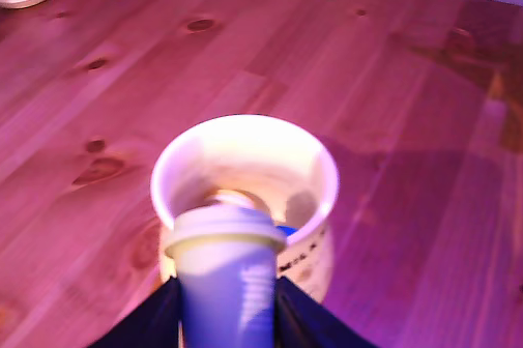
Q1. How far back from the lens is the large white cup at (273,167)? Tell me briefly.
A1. About 10 inches from the camera.

